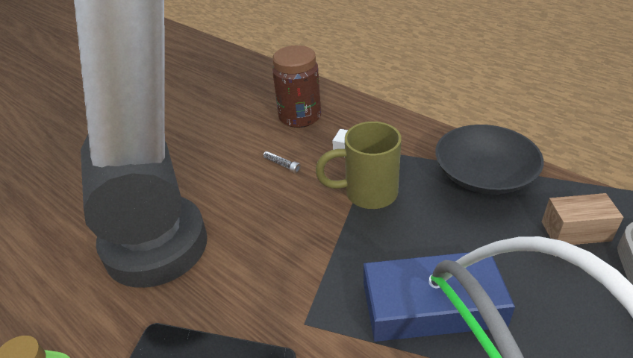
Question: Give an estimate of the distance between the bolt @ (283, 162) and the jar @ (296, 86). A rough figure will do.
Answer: About 11 centimeters.

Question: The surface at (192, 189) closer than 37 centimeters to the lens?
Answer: No.

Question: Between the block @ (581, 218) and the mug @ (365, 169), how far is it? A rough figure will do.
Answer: About 23 centimeters.

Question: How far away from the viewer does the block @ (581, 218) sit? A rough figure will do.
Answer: About 53 centimeters.

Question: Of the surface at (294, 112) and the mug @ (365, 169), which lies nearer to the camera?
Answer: The mug @ (365, 169).

